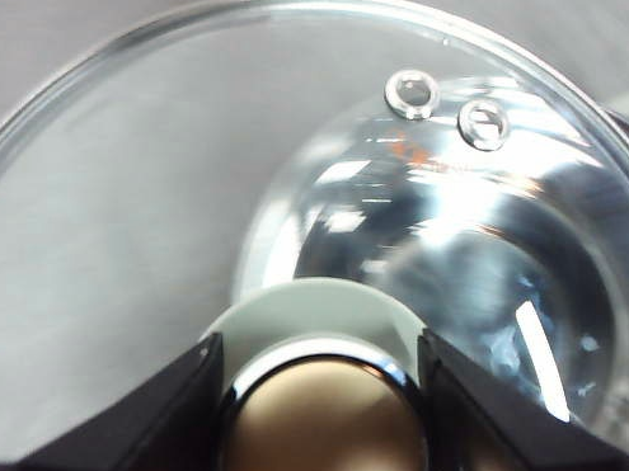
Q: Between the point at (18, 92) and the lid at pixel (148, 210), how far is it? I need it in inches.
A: 5.9 in
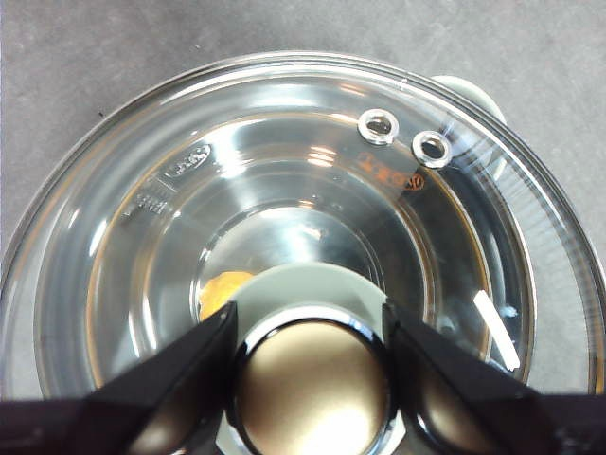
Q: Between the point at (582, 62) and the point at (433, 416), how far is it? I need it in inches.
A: 15.9 in
